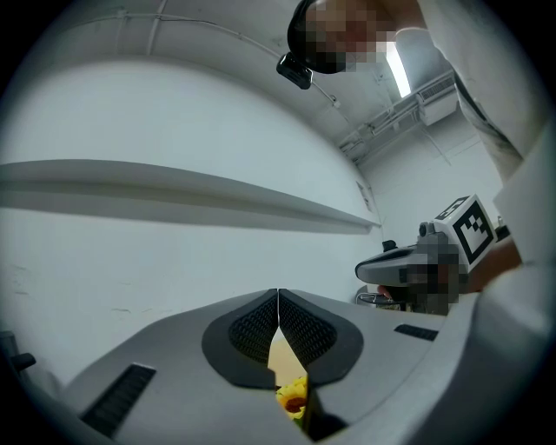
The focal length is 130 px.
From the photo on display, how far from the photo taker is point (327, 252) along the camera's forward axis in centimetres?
102.9

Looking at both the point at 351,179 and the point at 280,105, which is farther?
the point at 351,179

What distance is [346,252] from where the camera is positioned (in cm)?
123.9

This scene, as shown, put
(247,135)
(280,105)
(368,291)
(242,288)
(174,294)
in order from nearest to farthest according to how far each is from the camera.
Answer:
(174,294), (242,288), (247,135), (368,291), (280,105)

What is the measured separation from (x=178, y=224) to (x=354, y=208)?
163.7 cm

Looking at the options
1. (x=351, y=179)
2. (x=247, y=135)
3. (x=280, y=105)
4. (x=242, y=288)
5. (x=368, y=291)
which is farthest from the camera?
(x=351, y=179)

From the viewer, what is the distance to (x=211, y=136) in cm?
52.2

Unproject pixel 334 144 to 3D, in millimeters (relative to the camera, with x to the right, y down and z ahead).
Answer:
(1060, -1449, 2097)

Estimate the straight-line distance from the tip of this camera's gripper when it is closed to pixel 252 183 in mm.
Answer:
533

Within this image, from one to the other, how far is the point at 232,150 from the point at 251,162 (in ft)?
0.365

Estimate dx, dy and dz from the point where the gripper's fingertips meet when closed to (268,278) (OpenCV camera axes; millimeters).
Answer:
(-57, 233, 532)

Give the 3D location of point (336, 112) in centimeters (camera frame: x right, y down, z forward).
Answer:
(91.0, -170.3, 156.0)

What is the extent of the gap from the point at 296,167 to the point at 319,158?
54.5 cm

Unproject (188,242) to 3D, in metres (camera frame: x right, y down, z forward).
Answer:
(-0.363, 0.078, 0.476)

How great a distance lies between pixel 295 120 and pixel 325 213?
46.36 inches

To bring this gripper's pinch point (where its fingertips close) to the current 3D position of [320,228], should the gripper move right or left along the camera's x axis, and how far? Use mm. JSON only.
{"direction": "right", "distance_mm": 351}

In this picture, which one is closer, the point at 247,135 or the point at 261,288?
the point at 261,288

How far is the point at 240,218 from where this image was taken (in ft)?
2.152

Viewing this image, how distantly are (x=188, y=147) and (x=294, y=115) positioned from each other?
152.8 cm

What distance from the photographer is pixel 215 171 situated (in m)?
0.478

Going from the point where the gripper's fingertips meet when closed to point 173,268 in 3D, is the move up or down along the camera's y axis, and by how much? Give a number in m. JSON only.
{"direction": "down", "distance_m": 0.119}

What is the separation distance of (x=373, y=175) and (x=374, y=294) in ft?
8.894

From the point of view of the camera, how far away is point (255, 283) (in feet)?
1.945

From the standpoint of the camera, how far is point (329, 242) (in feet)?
3.606

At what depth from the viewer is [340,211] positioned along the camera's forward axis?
1125 mm

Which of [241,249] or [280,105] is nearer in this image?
[241,249]

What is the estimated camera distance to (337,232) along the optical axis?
124.5cm
